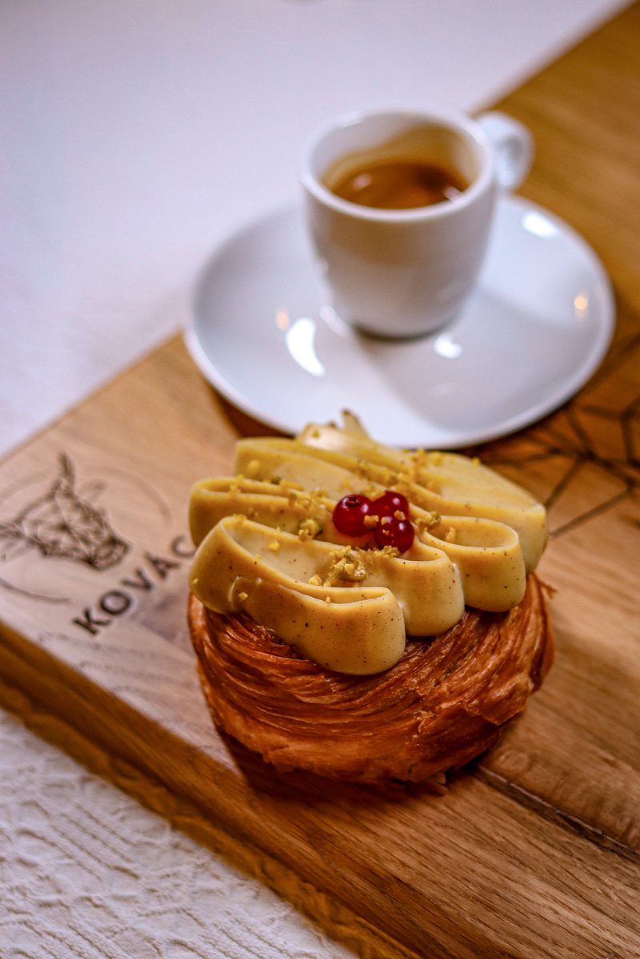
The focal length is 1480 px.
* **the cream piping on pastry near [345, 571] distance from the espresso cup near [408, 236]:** 12.0 cm
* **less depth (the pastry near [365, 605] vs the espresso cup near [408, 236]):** The pastry
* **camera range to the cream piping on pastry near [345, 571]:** 34.3 cm
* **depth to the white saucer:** 44.8 cm
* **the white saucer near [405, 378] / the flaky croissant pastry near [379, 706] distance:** 13.2 cm
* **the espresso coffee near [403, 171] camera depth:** 46.3 cm
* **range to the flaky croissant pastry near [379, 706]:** 34.6 cm
